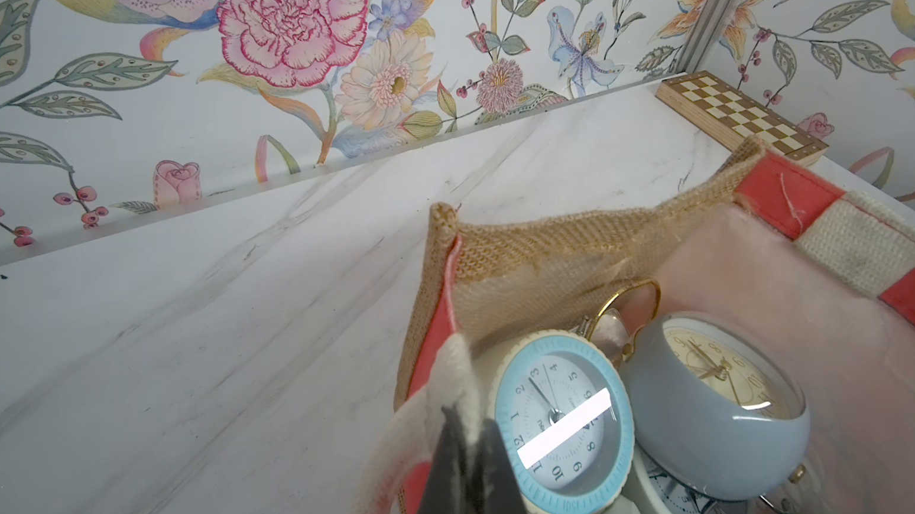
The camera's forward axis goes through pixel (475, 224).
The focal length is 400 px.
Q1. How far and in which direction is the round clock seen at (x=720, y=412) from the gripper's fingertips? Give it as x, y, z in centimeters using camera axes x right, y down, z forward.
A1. (11.1, 3.0, 8.3)

